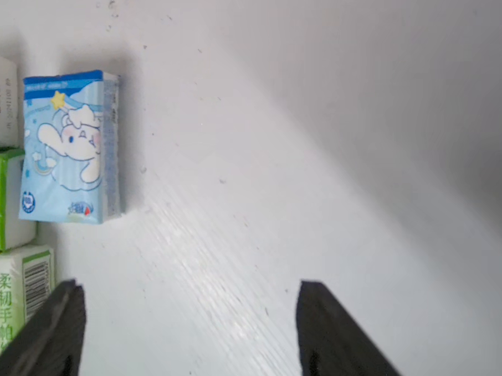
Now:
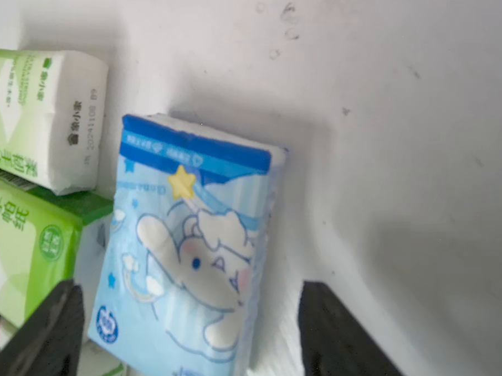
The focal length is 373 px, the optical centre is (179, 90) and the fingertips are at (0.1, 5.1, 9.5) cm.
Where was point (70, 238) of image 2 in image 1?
[0, 166]
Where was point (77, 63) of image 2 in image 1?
out of view
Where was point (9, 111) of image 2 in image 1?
out of view
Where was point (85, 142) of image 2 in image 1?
[6, 113]
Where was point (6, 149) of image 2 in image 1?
out of view
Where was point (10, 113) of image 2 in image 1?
out of view
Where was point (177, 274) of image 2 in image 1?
[61, 149]
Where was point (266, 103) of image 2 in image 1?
[107, 55]
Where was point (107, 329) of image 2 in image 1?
[29, 204]
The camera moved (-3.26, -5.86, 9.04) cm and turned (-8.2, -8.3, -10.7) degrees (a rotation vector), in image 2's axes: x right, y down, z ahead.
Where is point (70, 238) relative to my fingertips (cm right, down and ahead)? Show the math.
In image 1: (0, 166)
Lens distortion: small
With the camera's turn undone = (0, 166) rotated by (8.2, 8.3, 10.7) degrees = (59, 82)
Shift in y = 82 - 238 = -156 px
Pixels from centre = 82 - 90 = -8 px
Depth = (focal length * move down - pixels from centre * move ahead) / shift = (373 * (-5.86) - (-8) * 9.04) / (-156) = (-2185.78 - (-72.32)) / (-156) = -2113.46 / (-156) = 13.5 cm
Right of the camera ~ -4.0 cm
Down from the camera ~ 5.0 cm
From the fingertips = (right, down, depth) - fingertips = (-4.0, 5.0, 13.5) - (0.1, 5.1, 9.5) = (-4.1, -0.1, 4.0) cm
Between the fingers? no
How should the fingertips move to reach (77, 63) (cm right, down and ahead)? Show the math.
In image 1: out of view, so can't triangulate
Depth by eye ~ 14.9 cm
Right of the camera = (x - centre x) * depth / focal length = (77 - 179) * 14.9 / 373 = -4.1 cm
Down from the camera = (y - centre y) * depth / focal length = (63 - 90) * 14.9 / 373 = -1.1 cm
From the fingertips = (right, down, depth) - fingertips = (-4.1, -1.1, 14.9) - (0.1, 5.1, 9.5) = (-4.2, -6.2, 5.4) cm
Between the fingers? no
